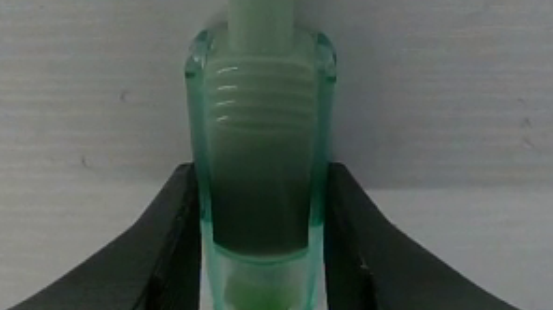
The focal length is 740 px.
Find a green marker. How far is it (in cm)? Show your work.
Position in the image: (260, 71)
Edges: (191, 118), (329, 104)
Span in pixels = √((329 - 191)² + (118 - 104)²) = 139 px
Physical span ≈ 2.5 cm
Depth = focal length × physical span / span in pixels = 740 × 2.5 / 139 = 13.3 cm
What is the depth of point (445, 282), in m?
0.09
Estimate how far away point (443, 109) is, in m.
0.14
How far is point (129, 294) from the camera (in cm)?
8.2
